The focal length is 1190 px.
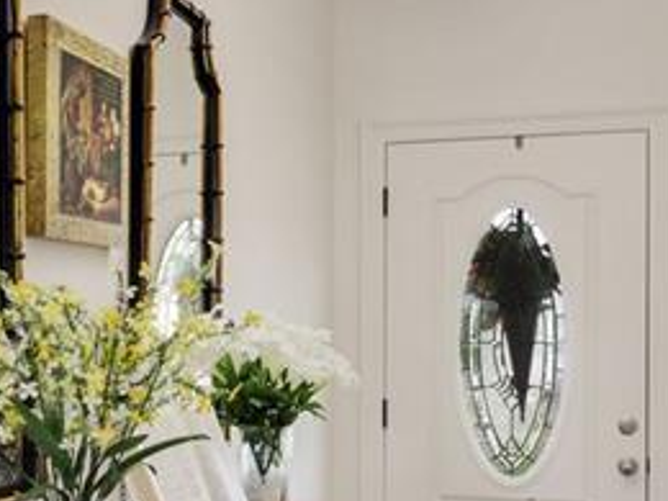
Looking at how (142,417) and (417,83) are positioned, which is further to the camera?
(417,83)

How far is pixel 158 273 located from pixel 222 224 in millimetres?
481

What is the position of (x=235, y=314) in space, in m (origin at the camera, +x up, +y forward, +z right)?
(-0.17, 3.07, -0.26)

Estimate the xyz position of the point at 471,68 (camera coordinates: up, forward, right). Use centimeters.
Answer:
(63, 433, 47)

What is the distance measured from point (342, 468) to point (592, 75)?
5.27ft

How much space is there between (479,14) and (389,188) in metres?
0.67

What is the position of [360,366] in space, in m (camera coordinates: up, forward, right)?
(-0.42, 4.31, 0.09)

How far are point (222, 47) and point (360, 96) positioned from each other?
1.38 m

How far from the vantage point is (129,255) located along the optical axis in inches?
92.7

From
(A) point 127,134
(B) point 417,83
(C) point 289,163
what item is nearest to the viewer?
(A) point 127,134

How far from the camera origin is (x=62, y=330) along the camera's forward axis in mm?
1557

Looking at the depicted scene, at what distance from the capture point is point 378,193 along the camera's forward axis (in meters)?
4.35

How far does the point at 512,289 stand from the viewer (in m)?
4.24

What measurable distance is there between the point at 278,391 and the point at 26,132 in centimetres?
84

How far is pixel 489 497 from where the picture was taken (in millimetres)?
4203

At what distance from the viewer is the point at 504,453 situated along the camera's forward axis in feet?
13.8

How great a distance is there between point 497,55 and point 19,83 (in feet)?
8.88

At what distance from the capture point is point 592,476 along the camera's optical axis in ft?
13.6

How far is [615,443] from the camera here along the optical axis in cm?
414

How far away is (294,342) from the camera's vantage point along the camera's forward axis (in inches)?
93.7

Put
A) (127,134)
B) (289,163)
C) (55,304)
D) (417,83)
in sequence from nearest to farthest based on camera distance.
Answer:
(55,304) < (127,134) < (289,163) < (417,83)

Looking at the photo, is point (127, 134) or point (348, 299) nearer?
point (127, 134)

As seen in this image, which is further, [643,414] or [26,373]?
[643,414]
